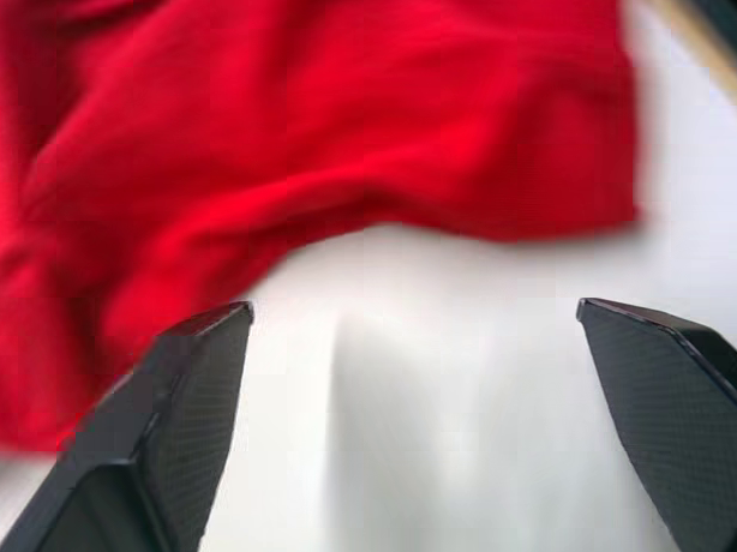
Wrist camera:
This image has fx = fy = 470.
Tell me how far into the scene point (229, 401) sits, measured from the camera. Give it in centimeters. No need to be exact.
Approximately 8 cm.
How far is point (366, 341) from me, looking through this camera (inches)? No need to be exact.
Looks like 5 in.
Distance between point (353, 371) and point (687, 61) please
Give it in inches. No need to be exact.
They're about 5 in apart.
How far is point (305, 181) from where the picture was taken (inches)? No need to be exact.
Approximately 5 in.
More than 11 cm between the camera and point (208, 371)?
Nope
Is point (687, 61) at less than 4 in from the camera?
Nope
